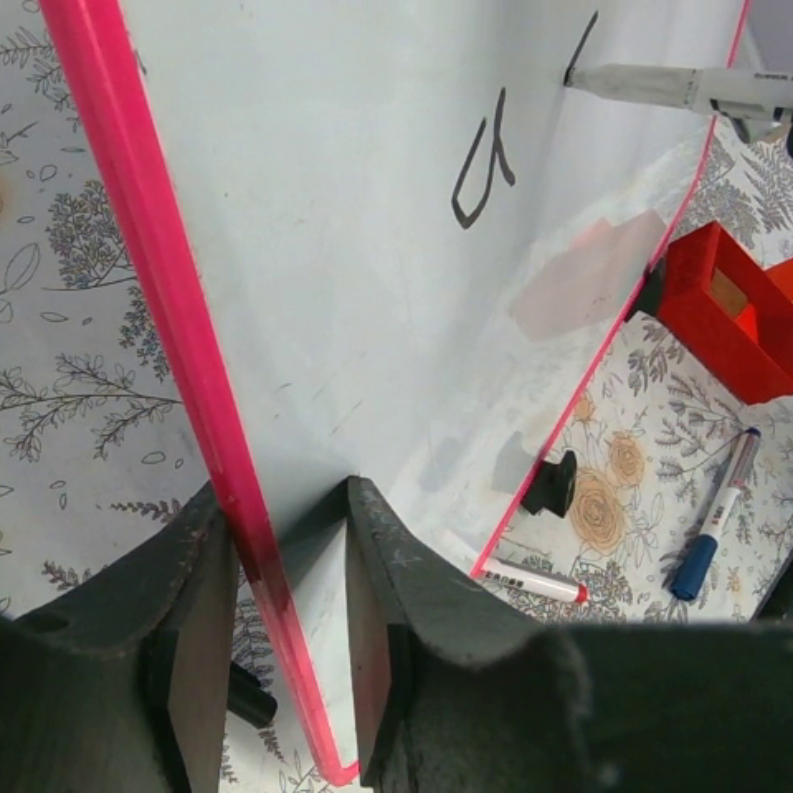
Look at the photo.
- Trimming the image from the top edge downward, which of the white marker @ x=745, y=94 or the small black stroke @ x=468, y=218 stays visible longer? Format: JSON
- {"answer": "the small black stroke"}
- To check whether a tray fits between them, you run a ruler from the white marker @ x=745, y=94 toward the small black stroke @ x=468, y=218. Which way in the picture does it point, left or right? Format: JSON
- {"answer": "left"}
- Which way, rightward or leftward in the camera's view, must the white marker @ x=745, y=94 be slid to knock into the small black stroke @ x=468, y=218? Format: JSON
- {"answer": "leftward"}
